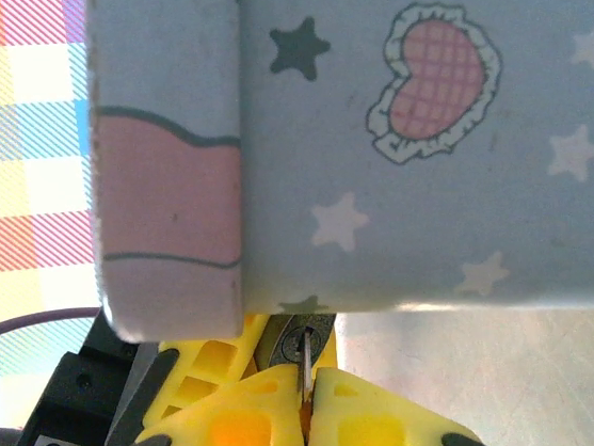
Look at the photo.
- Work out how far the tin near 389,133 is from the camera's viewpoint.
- approximately 50 millimeters
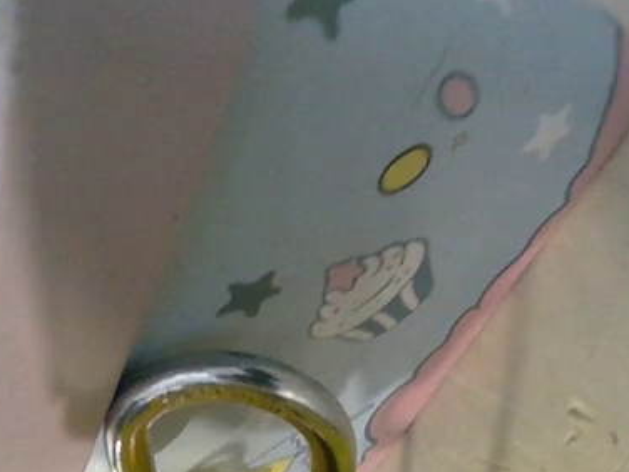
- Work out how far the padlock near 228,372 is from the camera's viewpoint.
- approximately 71 millimeters
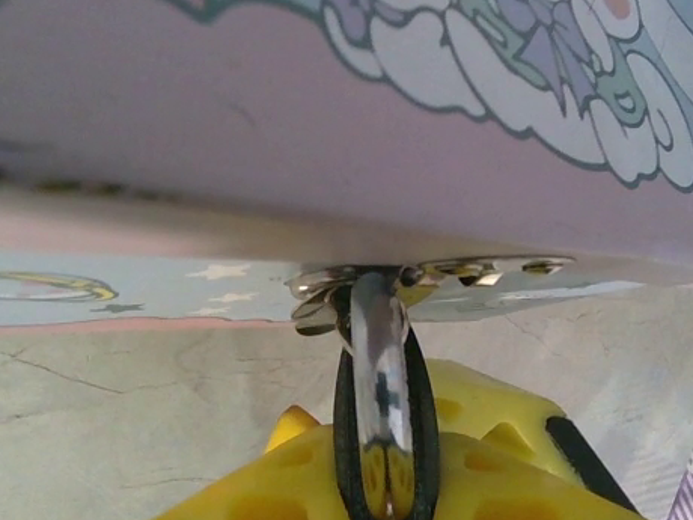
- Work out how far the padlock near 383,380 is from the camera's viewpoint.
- approximately 70 millimeters
